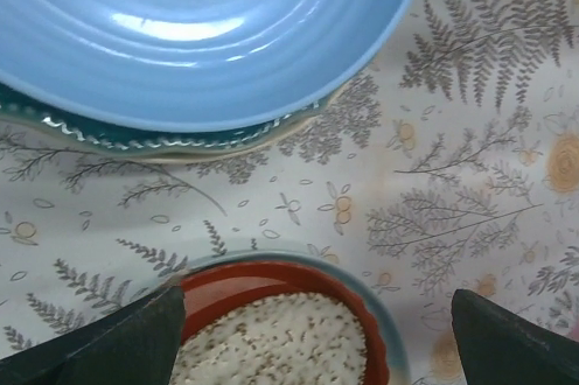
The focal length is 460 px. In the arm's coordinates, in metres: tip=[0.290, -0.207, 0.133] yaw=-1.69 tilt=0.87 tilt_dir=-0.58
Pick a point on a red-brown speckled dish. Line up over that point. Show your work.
Red-brown speckled dish: at (217, 291)
Going straight down, the gripper lands at: (235, 259)
Error right in the image ≈ -0.009 m
Error up in the image ≈ -0.015 m
Image right, in the arm's axes = (cos(yaw), sin(yaw)) = (cos(-1.69), sin(-1.69)) = (-0.119, -0.993)
Image up, in the arm's axes = (-sin(yaw), cos(yaw)) = (0.993, -0.119)
Move = error right · image right + error up · image up = -0.009 · (-0.119, -0.993) + (-0.015) · (0.993, -0.119) = (-0.014, 0.011) m
Goal = tip + move = (0.290, -0.207) + (-0.014, 0.011) = (0.276, -0.196) m
Length of the move = √((-0.014)² + 0.011²) = 0.018 m
Lined up already (within 0.02 m)? 0.018 < 0.02, so yes
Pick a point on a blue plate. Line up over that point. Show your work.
Blue plate: at (171, 46)
Going straight down, the gripper lands at: (235, 259)
Error right in the image ≈ -0.036 m
Error up in the image ≈ 0.086 m
Image right, in the arm's axes = (cos(yaw), sin(yaw)) = (cos(-1.69), sin(-1.69)) = (-0.119, -0.993)
Image up, in the arm's axes = (-sin(yaw), cos(yaw)) = (0.993, -0.119)
Move = error right · image right + error up · image up = -0.036 · (-0.119, -0.993) + 0.086 · (0.993, -0.119) = (0.090, 0.026) m
Goal = tip + move = (0.290, -0.207) + (0.090, 0.026) = (0.380, -0.181) m
Length of the move = √(0.090² + 0.026²) = 0.094 m
Lined up already (within 0.02 m)? 0.094 ≥ 0.02, so no
